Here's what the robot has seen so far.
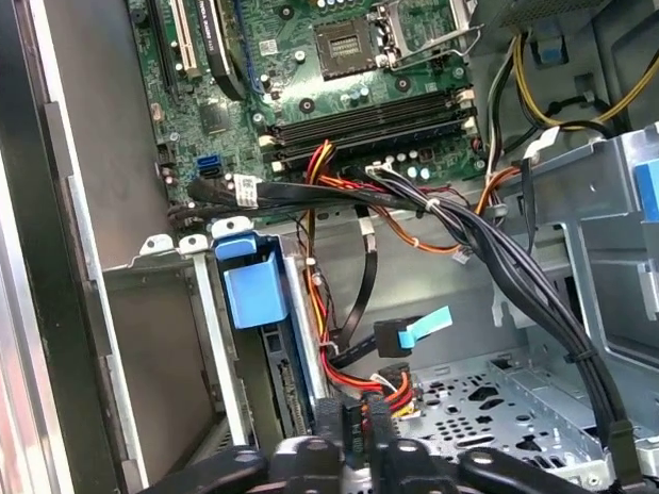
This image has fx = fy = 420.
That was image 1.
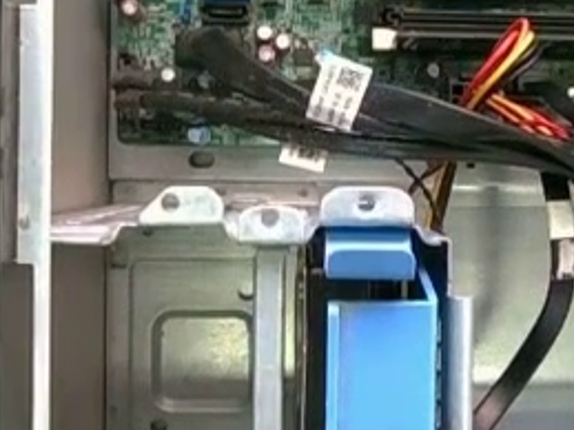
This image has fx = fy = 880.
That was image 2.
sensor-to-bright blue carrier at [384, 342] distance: 165 millimetres
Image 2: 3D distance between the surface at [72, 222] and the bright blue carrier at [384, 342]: 73 millimetres
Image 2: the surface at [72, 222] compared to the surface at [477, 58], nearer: The surface at [72, 222]
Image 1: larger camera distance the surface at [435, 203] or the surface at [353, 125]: The surface at [353, 125]
